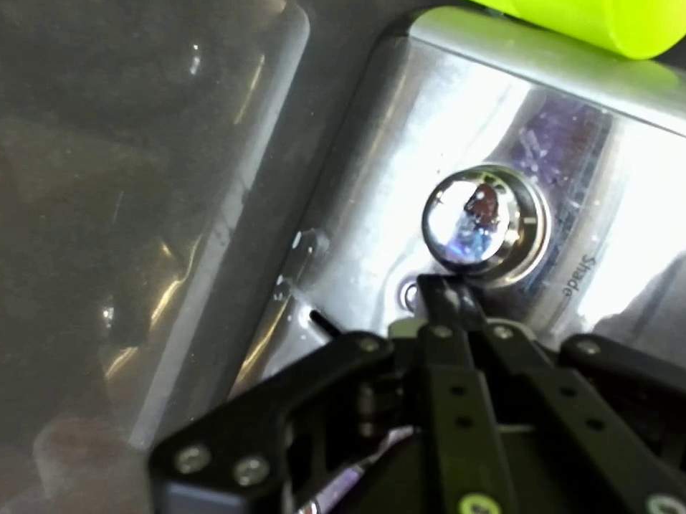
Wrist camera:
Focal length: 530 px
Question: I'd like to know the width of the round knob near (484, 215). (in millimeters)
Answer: It measures about 39 mm.

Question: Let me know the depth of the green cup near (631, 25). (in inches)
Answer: Estimated at 6.0 in.

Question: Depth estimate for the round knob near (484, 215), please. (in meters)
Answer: Its depth is about 0.162 m.

